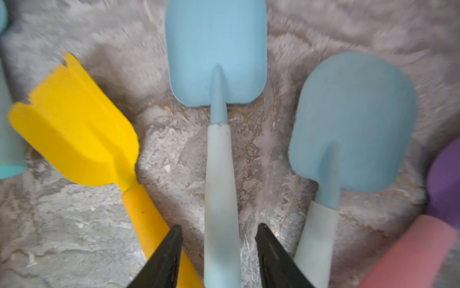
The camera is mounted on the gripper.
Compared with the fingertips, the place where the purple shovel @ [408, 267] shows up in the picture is lower.
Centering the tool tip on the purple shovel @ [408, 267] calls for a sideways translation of 116 mm right.
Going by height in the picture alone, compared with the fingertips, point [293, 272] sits lower.
